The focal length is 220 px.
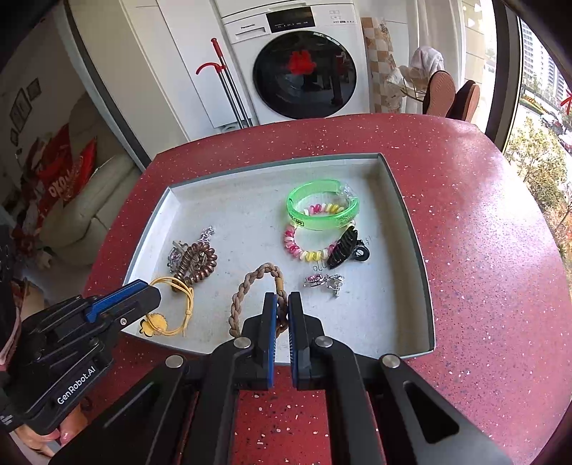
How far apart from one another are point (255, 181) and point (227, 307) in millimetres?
158

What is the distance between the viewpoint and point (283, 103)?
96.0cm

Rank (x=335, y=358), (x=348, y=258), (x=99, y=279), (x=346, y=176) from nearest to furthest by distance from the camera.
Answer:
(x=335, y=358) < (x=348, y=258) < (x=346, y=176) < (x=99, y=279)

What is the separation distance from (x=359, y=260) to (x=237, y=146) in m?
0.302

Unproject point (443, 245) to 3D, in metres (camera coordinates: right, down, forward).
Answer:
(0.165, 0.001, 0.177)

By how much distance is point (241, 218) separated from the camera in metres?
0.253

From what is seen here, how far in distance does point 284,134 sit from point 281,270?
267mm

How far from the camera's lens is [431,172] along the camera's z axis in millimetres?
232

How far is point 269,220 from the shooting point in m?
0.240

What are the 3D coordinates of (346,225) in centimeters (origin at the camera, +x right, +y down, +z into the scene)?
(6.5, -1.8, 20.8)

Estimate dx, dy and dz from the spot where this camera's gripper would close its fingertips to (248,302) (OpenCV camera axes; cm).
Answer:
(-2.9, 1.6, 6.4)

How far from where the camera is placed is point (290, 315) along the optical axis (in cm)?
10.0

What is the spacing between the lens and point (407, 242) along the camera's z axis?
16.5cm

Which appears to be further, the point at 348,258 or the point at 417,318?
the point at 348,258

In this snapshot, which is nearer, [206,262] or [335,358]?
[335,358]

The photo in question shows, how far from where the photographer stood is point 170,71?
2.168 ft

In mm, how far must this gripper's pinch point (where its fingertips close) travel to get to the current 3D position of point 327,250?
83

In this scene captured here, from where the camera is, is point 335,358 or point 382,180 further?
point 382,180

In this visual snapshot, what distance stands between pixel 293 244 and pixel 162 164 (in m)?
0.403

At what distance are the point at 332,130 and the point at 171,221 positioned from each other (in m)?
0.296

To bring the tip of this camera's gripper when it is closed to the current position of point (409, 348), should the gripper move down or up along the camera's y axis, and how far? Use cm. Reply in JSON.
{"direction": "down", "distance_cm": 4.5}

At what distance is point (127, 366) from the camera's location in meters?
0.181

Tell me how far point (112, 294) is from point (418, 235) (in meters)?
0.279

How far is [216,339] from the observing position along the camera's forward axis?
0.589 ft

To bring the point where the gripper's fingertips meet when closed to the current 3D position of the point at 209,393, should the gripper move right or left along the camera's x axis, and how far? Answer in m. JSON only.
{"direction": "left", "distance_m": 0.022}

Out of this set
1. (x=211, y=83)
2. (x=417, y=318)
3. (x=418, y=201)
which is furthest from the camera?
(x=211, y=83)

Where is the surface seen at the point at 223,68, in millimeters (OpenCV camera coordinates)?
(-223, -698, 645)
